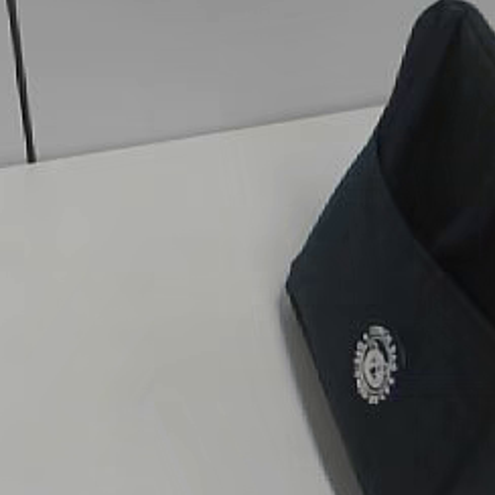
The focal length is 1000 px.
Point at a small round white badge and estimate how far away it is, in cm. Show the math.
Position in the image: (378, 349)
Opposite edges: (375, 325), (375, 404)
Size in the image = 404 − 325 = 79 px
Physical size ≈ 3.5 cm
Distance from the camera = focal length × physical size ÷ size in the image = 1000 × 3.5 ÷ 79 = 44.3 cm
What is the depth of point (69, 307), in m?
0.57
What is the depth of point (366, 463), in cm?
44.0
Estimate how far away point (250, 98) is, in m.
0.73
